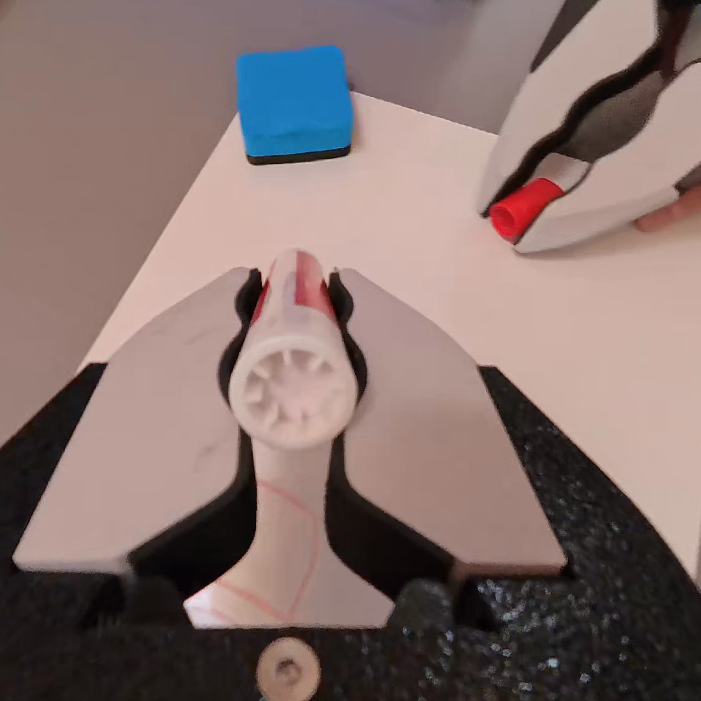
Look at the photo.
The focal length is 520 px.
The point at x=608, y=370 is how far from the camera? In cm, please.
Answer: 21.5 cm.
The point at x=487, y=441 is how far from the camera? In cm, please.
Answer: 8.3 cm.
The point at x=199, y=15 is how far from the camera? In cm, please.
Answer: 26.7 cm.
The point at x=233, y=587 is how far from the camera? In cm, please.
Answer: 17.8 cm.
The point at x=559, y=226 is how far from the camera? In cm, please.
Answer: 20.7 cm.
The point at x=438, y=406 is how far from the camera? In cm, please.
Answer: 8.8 cm.
